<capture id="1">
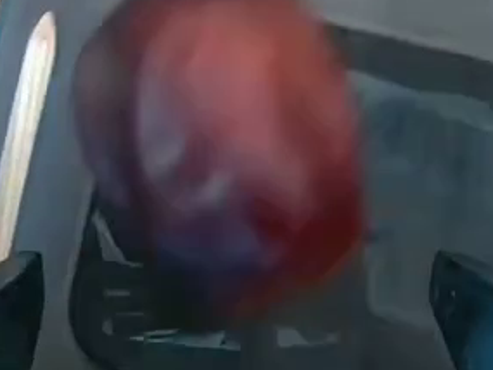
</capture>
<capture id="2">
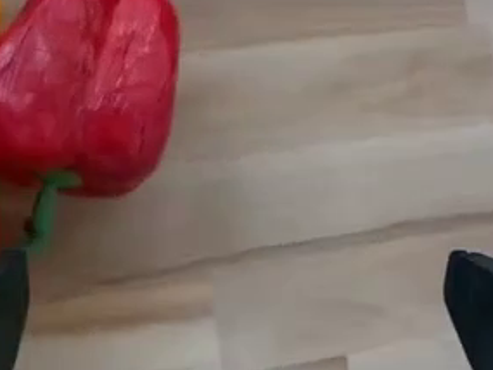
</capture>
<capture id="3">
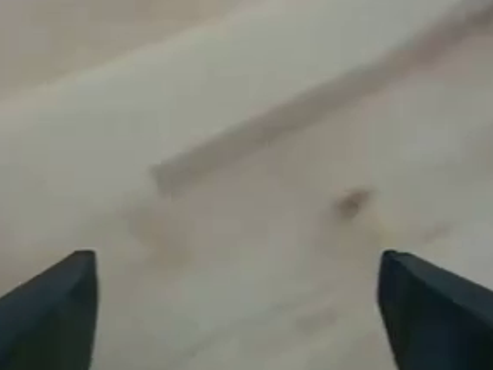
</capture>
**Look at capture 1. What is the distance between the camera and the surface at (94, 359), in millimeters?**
around 178 mm

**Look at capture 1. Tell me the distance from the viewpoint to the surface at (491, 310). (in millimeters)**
around 92 mm

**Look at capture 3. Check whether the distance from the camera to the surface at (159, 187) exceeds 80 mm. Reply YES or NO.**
YES

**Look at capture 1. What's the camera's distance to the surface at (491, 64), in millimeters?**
around 195 mm

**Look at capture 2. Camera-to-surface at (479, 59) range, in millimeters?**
around 258 mm

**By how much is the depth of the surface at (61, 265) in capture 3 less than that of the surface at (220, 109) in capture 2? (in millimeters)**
137 mm

